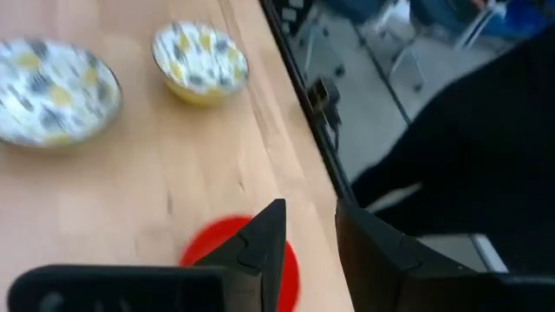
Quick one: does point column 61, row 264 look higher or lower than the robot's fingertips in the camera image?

lower

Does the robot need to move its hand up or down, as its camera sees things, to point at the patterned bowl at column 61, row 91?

up

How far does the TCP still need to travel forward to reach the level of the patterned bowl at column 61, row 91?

approx. 21.4 cm

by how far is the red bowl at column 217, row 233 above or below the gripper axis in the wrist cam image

12.8 cm down

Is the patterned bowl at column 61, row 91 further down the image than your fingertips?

no

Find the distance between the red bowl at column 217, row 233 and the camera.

approx. 31.1 cm

